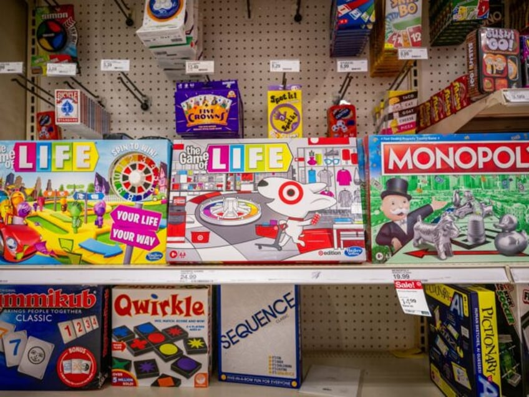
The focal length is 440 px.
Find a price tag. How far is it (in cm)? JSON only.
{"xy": [412, 297], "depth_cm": 82.8}
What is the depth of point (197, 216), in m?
0.920
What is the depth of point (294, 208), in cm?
91.4
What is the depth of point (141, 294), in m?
1.013
